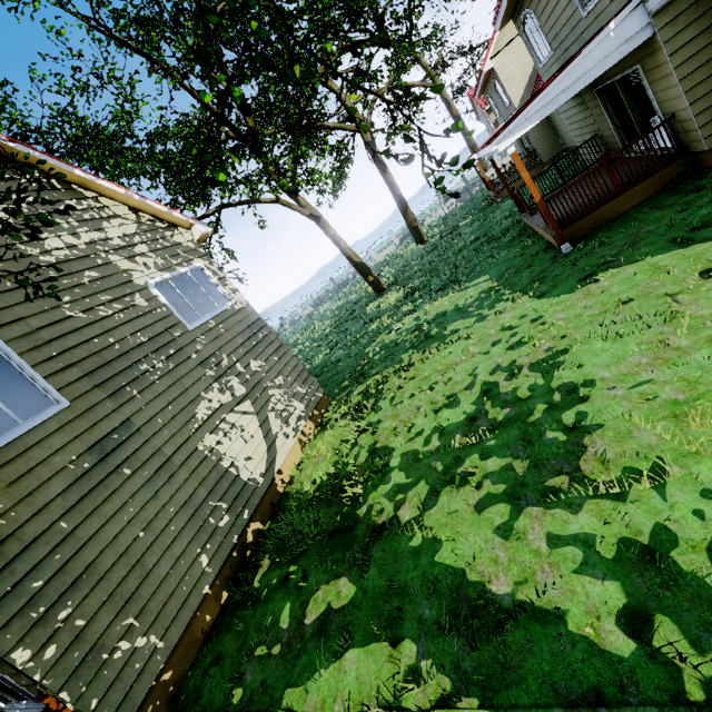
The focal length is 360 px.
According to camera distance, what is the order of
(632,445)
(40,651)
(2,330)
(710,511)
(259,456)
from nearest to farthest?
1. (710,511)
2. (632,445)
3. (40,651)
4. (2,330)
5. (259,456)

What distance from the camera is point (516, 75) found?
61.7 ft

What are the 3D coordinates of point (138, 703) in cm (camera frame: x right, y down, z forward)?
(-285, 456, 467)

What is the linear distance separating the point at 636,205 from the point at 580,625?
9.24 meters

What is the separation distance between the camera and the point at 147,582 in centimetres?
537

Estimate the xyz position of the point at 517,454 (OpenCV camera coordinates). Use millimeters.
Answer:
(2044, 1243, 4496)

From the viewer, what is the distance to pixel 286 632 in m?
4.59

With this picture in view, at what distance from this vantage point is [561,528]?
3393mm

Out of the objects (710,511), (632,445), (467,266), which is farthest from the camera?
(467,266)

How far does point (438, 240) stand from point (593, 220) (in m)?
15.4

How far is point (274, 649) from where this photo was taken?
14.8 feet

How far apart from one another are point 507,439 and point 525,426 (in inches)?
11.7

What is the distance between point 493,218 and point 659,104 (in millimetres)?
11002

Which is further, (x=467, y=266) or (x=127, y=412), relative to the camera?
(x=467, y=266)

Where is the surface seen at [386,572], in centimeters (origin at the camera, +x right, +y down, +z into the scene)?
(37, 263, 433)

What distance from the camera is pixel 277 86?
2062cm

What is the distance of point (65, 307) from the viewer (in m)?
6.36

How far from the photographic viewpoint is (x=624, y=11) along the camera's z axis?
6.66 meters

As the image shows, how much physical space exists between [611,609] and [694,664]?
51 cm

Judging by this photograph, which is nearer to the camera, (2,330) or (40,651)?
(40,651)

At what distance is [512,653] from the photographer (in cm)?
285

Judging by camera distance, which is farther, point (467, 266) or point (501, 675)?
point (467, 266)

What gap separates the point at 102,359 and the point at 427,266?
16.1 meters
